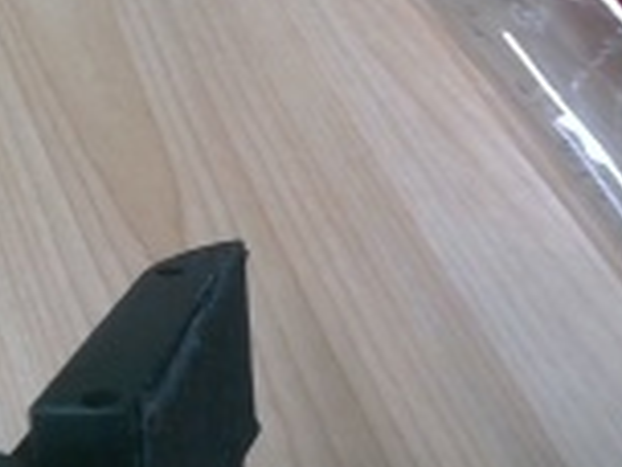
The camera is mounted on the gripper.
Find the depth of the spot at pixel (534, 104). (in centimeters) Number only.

16.6

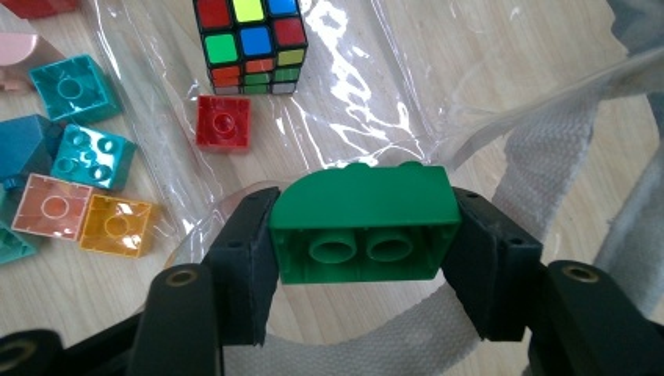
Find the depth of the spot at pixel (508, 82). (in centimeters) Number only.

28.3

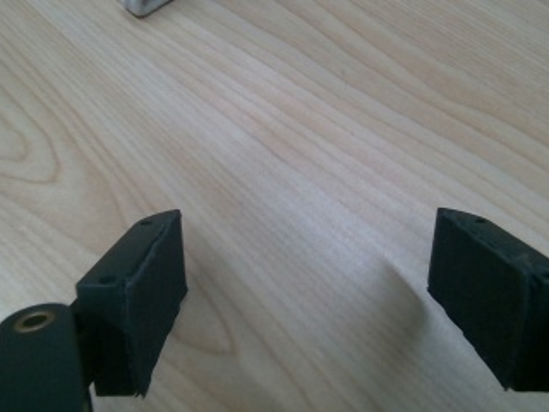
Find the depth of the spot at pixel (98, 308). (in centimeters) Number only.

6.1

